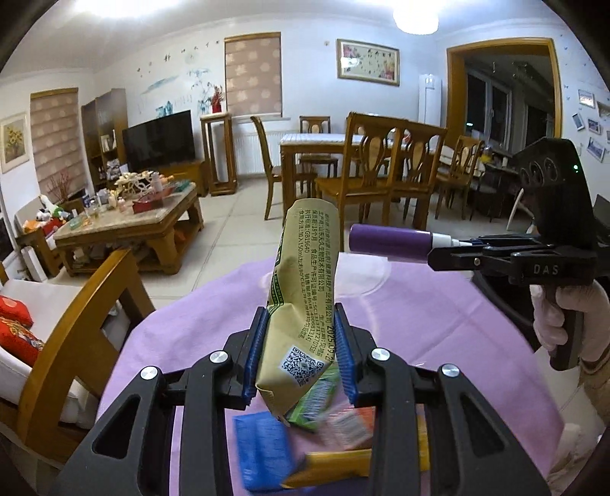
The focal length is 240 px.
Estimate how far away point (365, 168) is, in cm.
146.8
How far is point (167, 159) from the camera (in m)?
2.788
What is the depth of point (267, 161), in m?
1.983
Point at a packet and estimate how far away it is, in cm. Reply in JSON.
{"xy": [299, 340], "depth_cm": 9.5}
